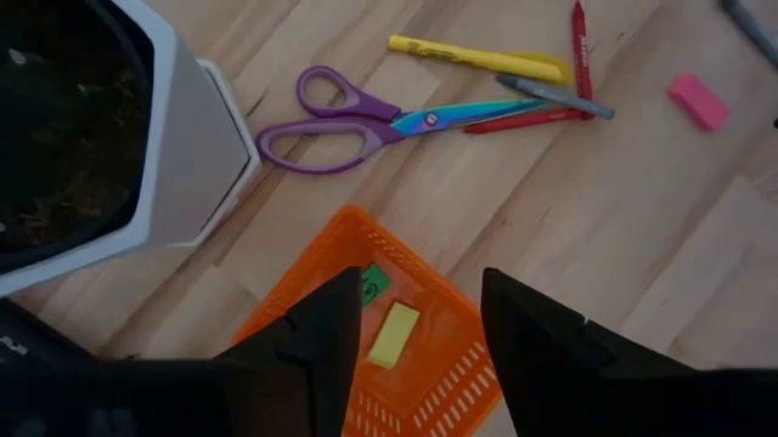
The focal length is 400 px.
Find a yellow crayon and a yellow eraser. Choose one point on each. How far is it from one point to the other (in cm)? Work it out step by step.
Yellow crayon: pixel (479, 57), depth ≈ 28.0 cm
Yellow eraser: pixel (394, 334), depth ≈ 28.4 cm
Gap across the image ≈ 20.8 cm
Depth gap = 28.4 - 28.0 = 0.4 cm
Straight-line distance = √(gap across the image² + depth gap²) = √(20.8² + 0.4²) = 20.8 cm
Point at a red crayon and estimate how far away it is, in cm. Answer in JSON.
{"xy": [579, 49], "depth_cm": 29.3}
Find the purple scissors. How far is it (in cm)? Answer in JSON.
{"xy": [353, 115], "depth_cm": 27.7}
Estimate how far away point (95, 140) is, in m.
0.158
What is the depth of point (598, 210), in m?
0.305
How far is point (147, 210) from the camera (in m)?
0.140
